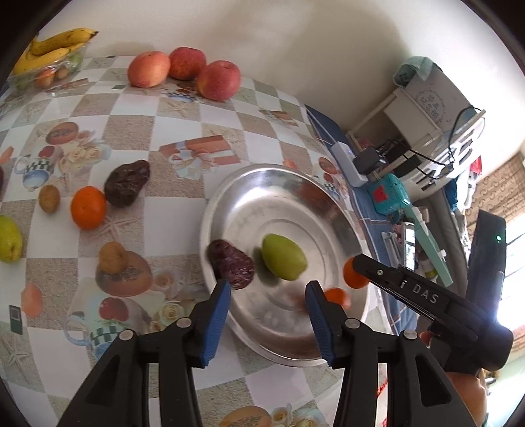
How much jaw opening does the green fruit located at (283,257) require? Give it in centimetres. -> ~5.1 centimeters.
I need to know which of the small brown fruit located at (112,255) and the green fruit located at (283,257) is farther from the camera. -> The green fruit.
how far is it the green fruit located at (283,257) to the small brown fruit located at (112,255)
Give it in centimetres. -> ~15.4 centimeters.
